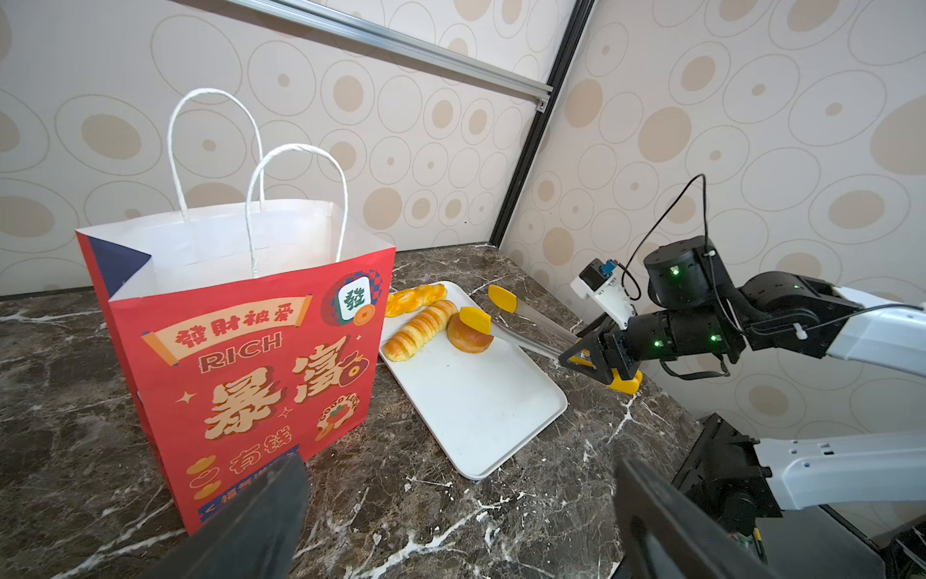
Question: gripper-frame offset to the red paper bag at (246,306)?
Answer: Left 0.150 m / down 0.025 m / forward 0.136 m

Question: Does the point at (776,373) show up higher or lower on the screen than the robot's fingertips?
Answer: Higher

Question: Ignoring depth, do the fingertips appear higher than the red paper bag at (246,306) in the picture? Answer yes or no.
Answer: No

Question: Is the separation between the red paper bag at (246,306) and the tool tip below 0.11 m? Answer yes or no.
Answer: No

